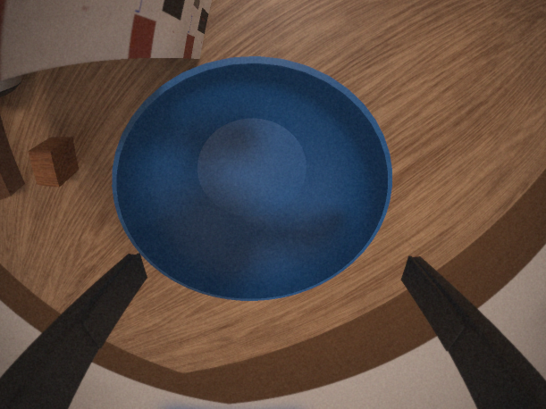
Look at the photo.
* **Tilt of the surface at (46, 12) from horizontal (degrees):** 90
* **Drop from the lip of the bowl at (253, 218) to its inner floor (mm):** 51
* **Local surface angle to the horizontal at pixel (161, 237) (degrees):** 69
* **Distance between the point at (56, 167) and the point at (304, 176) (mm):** 180
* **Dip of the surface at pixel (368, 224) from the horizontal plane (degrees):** 84
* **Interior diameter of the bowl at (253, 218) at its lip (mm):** 141
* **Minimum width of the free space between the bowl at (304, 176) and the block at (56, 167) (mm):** 72
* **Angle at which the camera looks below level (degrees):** 55
